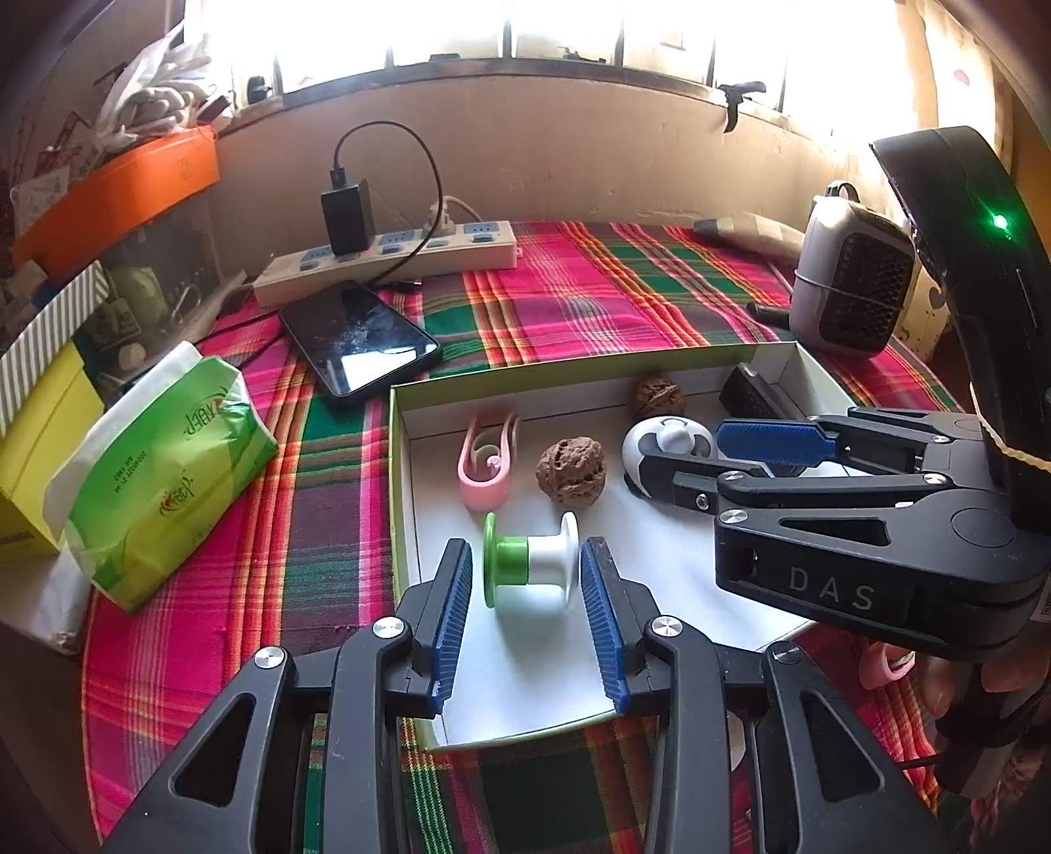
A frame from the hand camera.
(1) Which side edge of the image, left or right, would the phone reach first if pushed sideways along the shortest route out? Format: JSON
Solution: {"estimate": "left"}
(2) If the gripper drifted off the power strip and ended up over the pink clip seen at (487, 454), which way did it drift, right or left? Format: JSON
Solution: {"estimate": "right"}
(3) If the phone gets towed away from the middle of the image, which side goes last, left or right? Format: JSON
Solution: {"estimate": "right"}
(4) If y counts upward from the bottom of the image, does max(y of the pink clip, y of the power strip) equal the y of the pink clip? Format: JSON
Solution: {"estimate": "no"}
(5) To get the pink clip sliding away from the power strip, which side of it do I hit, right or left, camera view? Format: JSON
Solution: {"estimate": "left"}
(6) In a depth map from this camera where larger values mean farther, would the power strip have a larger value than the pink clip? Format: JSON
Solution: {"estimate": "yes"}
